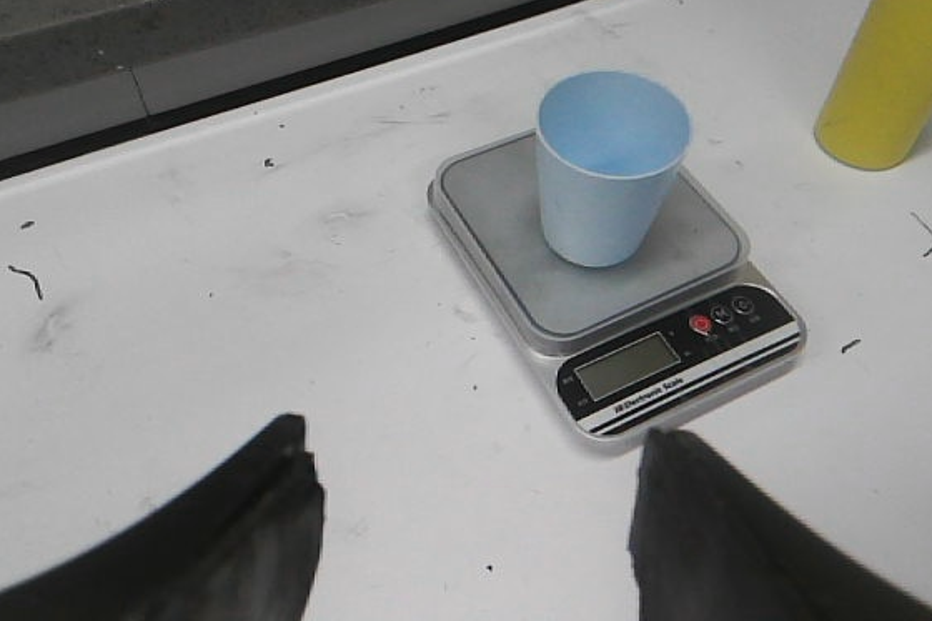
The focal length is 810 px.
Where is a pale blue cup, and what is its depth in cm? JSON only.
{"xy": [611, 129], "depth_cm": 43.2}
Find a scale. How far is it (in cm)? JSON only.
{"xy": [644, 343], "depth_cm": 43.3}
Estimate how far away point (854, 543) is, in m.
0.395
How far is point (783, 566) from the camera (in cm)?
8.0
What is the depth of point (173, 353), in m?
0.447
